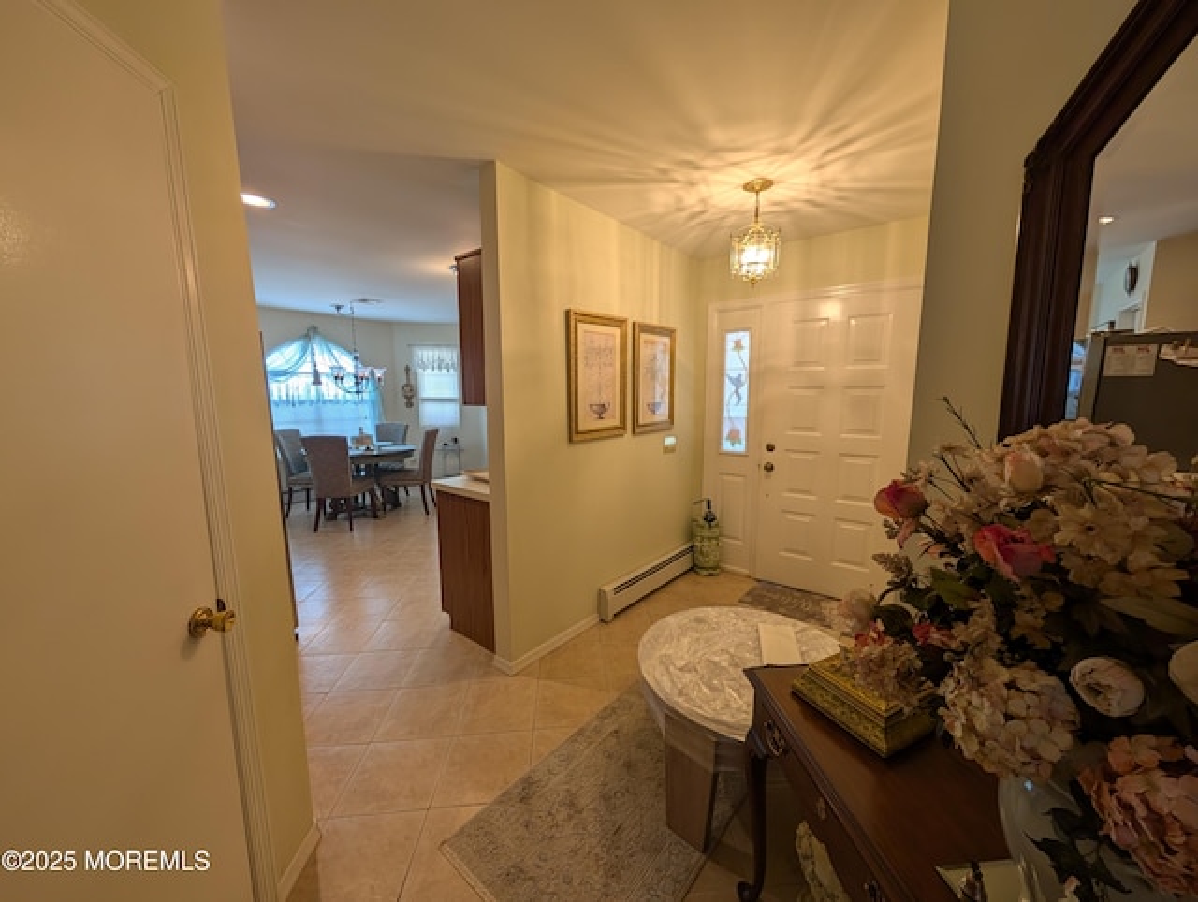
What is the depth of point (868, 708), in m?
0.843
